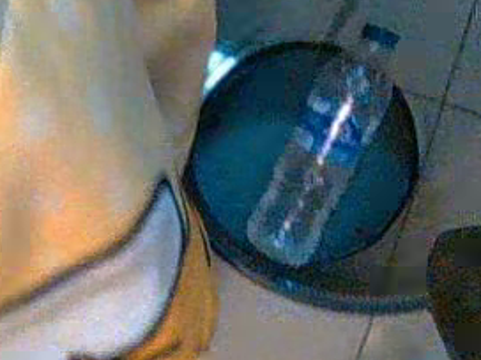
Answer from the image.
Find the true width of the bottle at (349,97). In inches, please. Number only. 2.1
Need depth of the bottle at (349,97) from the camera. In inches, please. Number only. 22.2
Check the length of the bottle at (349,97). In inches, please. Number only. 7.9
